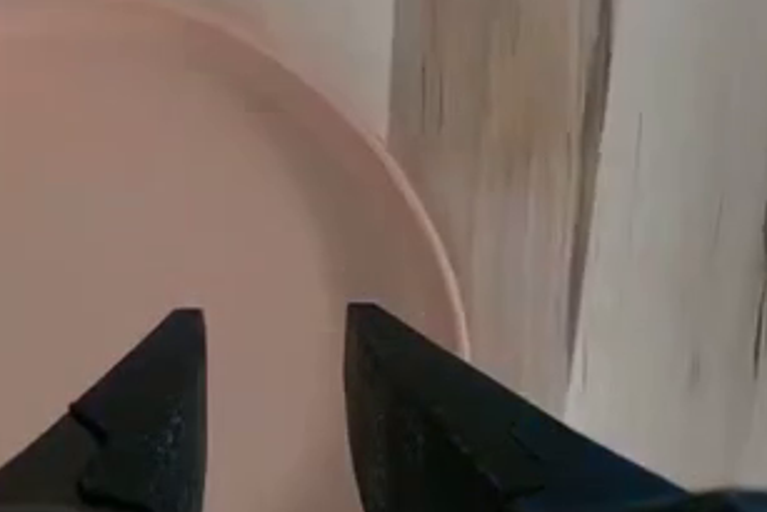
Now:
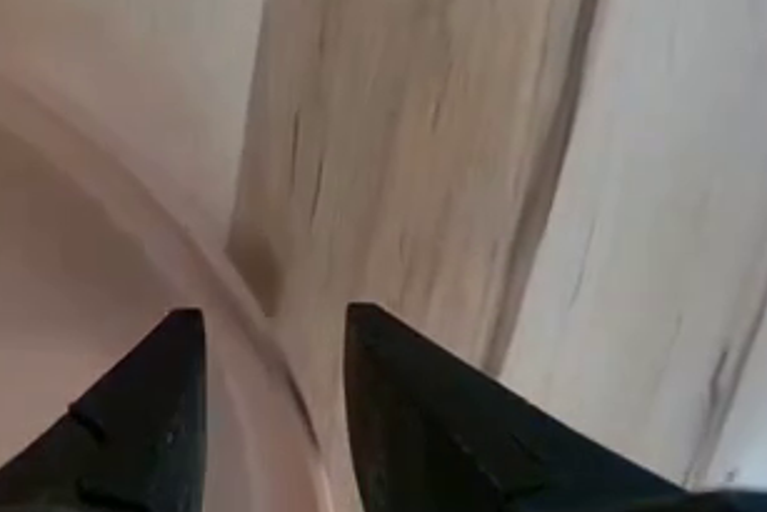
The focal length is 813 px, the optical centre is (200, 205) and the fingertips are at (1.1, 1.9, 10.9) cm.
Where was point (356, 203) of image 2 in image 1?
[467, 114]
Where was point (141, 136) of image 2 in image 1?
[329, 79]
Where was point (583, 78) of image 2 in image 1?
[613, 13]
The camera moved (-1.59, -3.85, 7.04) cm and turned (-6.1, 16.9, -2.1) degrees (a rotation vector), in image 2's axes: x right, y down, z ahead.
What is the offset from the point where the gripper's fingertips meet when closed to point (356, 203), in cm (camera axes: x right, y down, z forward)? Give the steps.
Match in image 1: (467, 114)
Lens distortion: small
Corrected for the turn = (467, 114) rotated by (6.1, -16.9, 2.1) degrees = (225, 37)
Disparity in y = 37 − 203 = -166 px
Pixels from centre = 37 − 205 = -168 px
Depth = (focal length × move down − pixels from centre × move ahead) ÷ disparity = (813 × (-3.85) − (-168) × 7.04) ÷ (-166) = (-3130.05 − (-1182.72)) ÷ (-166) = -1947.33 ÷ (-166) = 11.7 cm
Right of the camera = (x − centre x) × depth ÷ focal length = (356 − 200) × 11.7 ÷ 813 = 2.2 cm
Down from the camera = (y − centre y) × depth ÷ focal length = (203 − 205) × 11.7 ÷ 813 = 0.0 cm
Offset = (right, down, depth) − fingertips = (2.2, 0.0, 11.7) − (1.1, 1.9, 10.9) = (1.1, -1.9, 0.8) cm
Would closing now pinch that exact spot? maybe
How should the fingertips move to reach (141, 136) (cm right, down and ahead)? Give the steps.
Match in image 1: (329, 79)
Lens distortion: small
Corrected for the turn = (329, 79) rotated by (6.1, -16.9, 2.1) degrees = (94, -11)
Disparity in y = -11 − 136 = -147 px
Pixels from centre = -11 − 205 = -216 px
Depth = (focal length × move down − pixels from centre × move ahead) ÷ disparity = (813 × (-3.85) − (-216) × 7.04) ÷ (-147) = (-3130.05 − (-1520.64)) ÷ (-147) = -1609.41 ÷ (-147) = 10.9 cm
Right of the camera = (x − centre x) × depth ÷ focal length = (141 − 200) × 10.9 ÷ 813 = -0.8 cm
Down from the camera = (y − centre y) × depth ÷ focal length = (136 − 205) × 10.9 ÷ 813 = -0.9 cm
Offset = (right, down, depth) − fingertips = (-0.8, -0.9, 10.9) − (1.1, 1.9, 10.9) = (-1.9, -2.8, 0.0) cm
Would closing now pinch that exact spot? no
